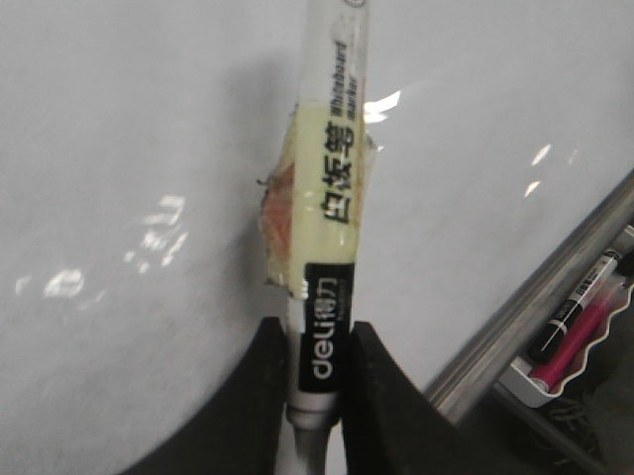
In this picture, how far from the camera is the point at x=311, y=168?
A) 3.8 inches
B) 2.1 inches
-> A
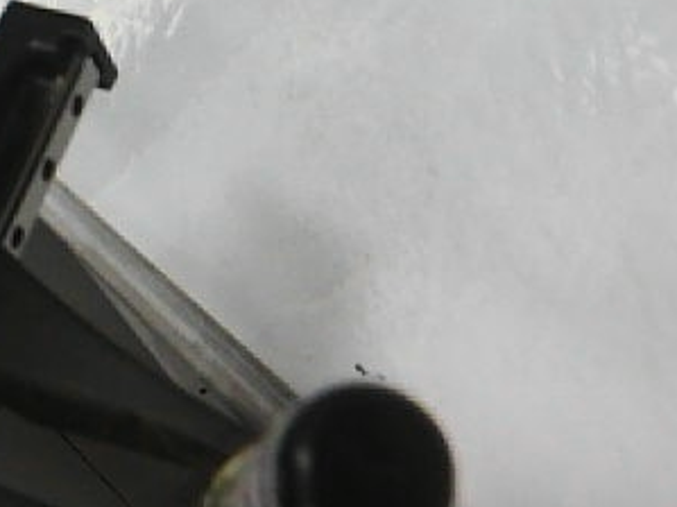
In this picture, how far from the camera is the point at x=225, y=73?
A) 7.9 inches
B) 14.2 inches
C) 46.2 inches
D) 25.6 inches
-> B
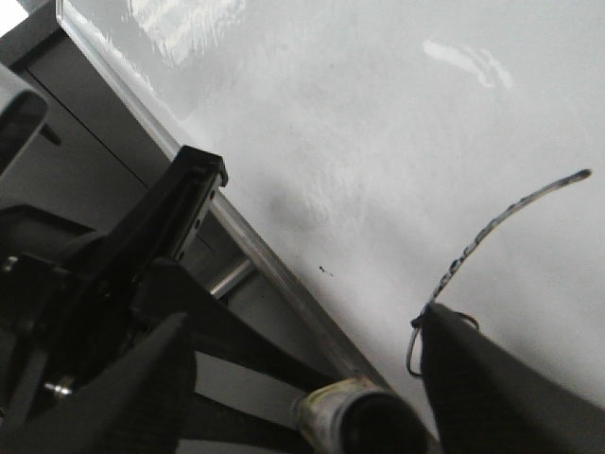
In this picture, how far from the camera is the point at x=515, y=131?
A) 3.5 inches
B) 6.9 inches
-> B
